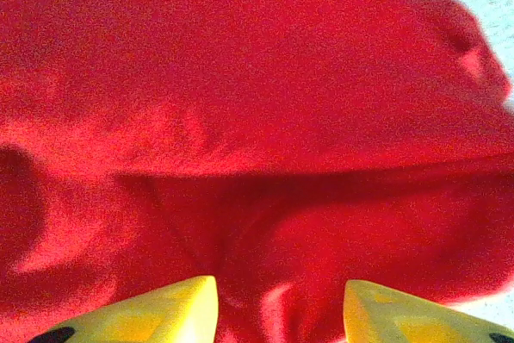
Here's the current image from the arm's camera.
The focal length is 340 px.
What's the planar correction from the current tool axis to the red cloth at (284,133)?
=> 0.0 inches to the right; 1.2 inches up
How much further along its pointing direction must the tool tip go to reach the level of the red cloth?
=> roughly 1.8 inches
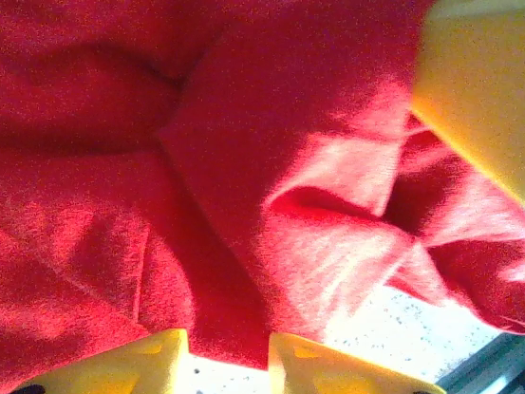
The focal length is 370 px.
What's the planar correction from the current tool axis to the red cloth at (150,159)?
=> 0.9 inches to the left; 1.5 inches up
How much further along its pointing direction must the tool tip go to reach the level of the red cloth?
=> roughly 1.4 inches
